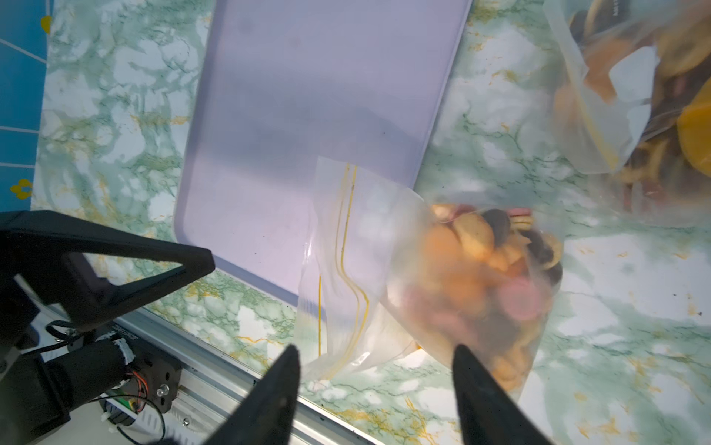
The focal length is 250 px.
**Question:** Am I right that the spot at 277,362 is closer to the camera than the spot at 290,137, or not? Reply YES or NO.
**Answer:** YES

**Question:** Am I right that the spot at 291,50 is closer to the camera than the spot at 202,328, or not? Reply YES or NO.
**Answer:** YES

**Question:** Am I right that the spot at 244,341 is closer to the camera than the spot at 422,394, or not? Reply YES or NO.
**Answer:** NO

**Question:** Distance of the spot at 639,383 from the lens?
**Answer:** 210 millimetres

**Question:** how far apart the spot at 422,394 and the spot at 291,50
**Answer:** 363 millimetres

